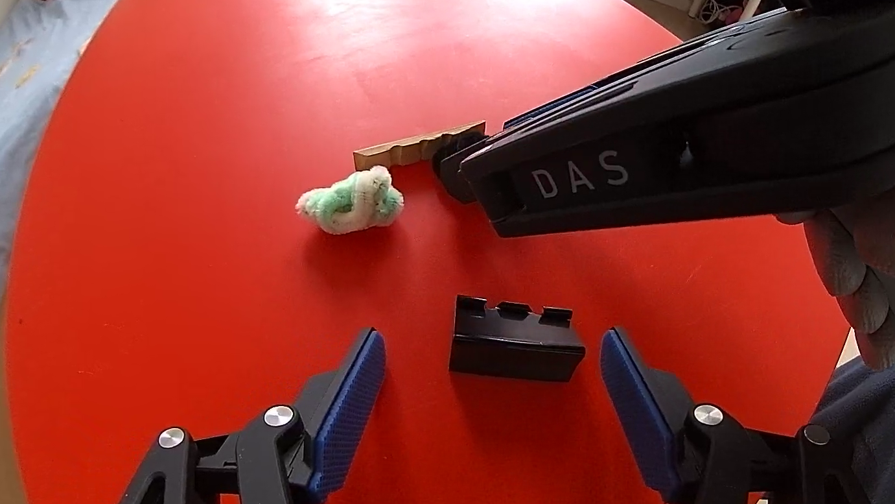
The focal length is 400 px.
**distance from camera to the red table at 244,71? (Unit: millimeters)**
199 mm.

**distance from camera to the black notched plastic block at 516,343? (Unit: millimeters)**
116 mm.

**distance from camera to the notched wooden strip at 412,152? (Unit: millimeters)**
169 mm.

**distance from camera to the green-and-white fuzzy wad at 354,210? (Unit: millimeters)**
137 mm.

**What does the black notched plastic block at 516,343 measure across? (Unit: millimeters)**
About 25 mm across.

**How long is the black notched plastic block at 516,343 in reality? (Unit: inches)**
Roughly 1.6 in.

